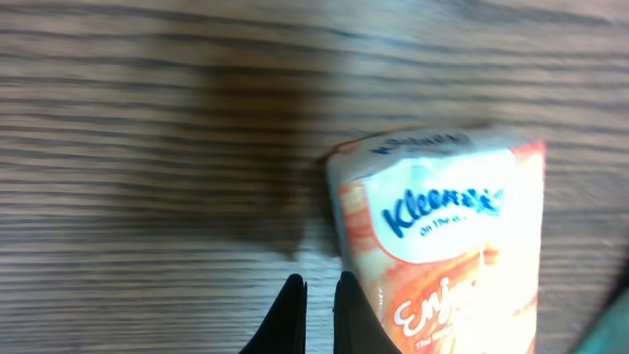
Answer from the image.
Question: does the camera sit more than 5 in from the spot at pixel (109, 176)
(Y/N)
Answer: N.

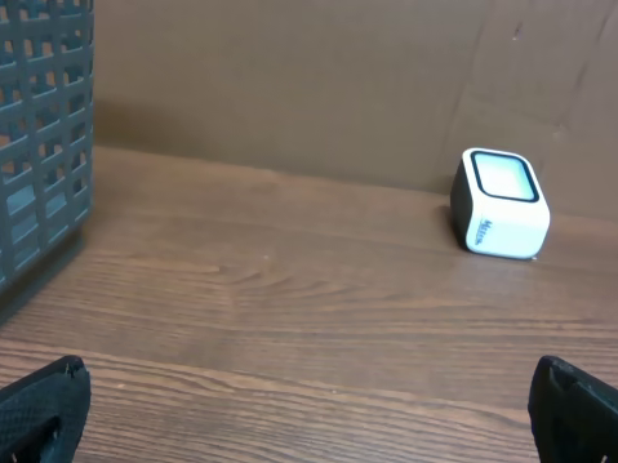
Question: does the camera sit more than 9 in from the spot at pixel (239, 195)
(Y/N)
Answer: Y.

